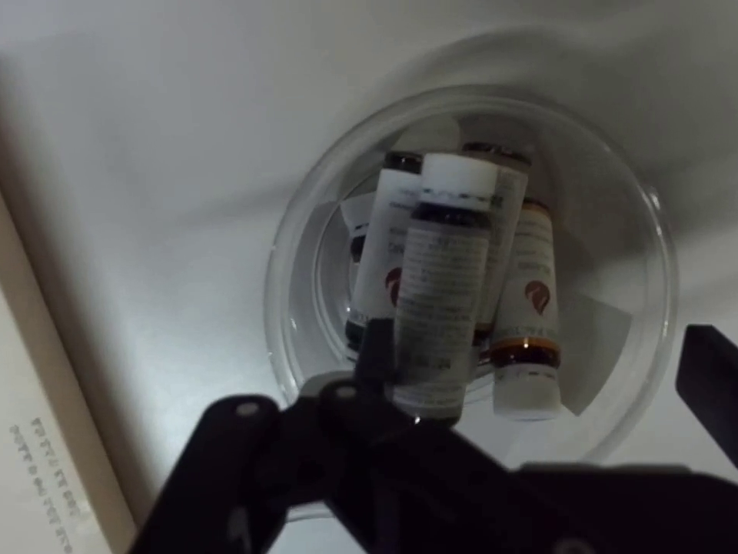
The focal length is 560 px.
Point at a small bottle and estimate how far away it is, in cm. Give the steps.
Location: (449, 235)
Edge pixels: (400, 282), (480, 293)
Span in the image = √((480 - 400)² + (293 - 282)²) = 81 px
True span ≈ 2.4 cm
Depth = focal length × true span / span in the image = 560 × 2.4 / 81 = 16.6 cm
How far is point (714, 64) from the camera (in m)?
0.240
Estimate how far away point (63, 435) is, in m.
0.180
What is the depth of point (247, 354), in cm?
21.6
